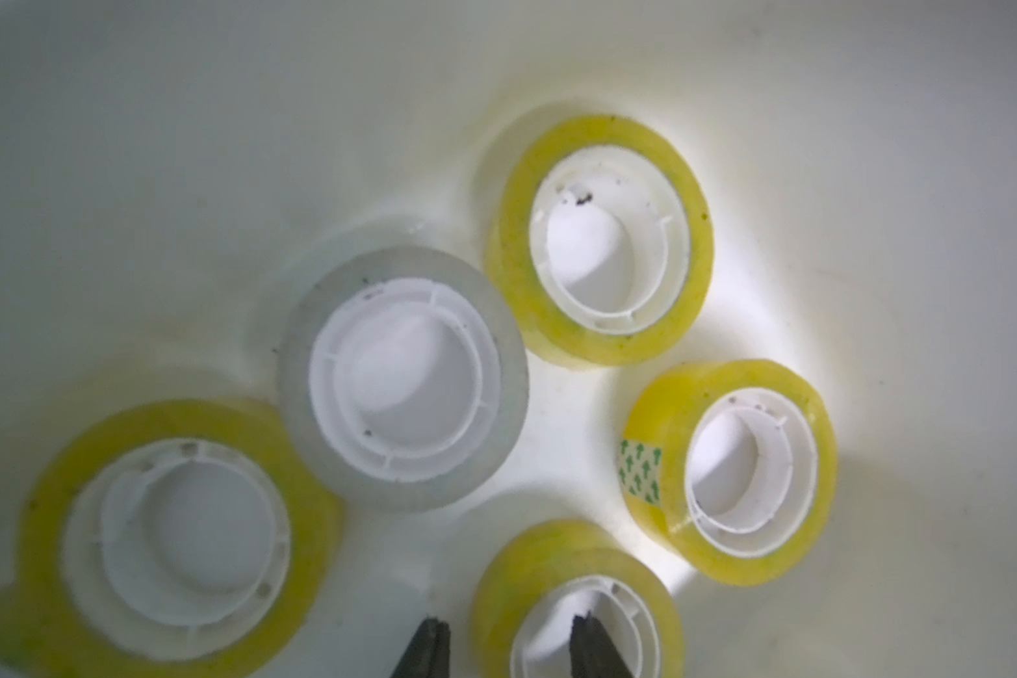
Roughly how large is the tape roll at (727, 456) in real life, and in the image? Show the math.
Real span ≈ 5.2 cm
Edge pixels: (640, 397), (824, 525)
Apparent span = √((824 - 640)² + (525 - 397)²) = 224 px
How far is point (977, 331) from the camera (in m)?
0.088
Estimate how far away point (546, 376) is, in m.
0.106
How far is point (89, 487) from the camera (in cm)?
7.4
